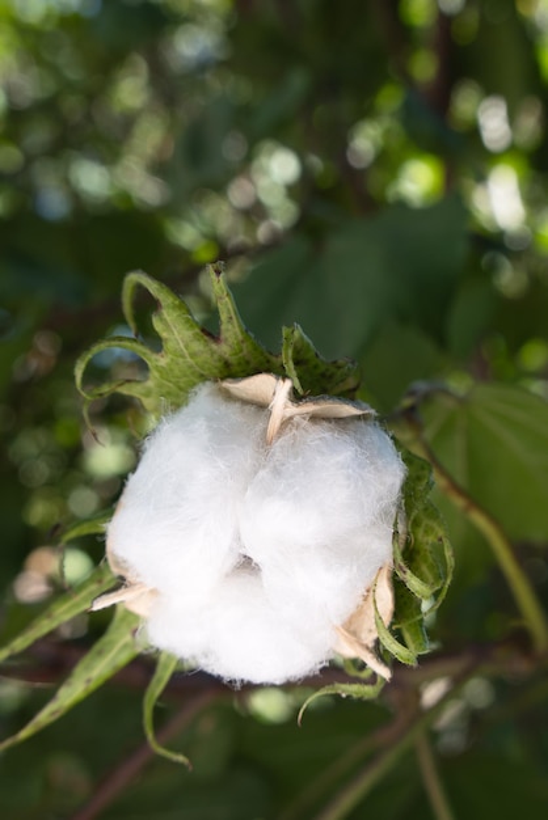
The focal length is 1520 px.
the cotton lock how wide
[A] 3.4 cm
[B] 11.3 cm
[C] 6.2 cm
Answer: [C]
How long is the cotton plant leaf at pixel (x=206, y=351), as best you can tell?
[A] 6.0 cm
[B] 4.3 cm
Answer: [A]
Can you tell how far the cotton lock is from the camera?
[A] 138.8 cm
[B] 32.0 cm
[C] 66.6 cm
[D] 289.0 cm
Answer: [B]
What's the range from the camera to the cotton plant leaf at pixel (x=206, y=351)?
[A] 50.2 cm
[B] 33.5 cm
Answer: [B]
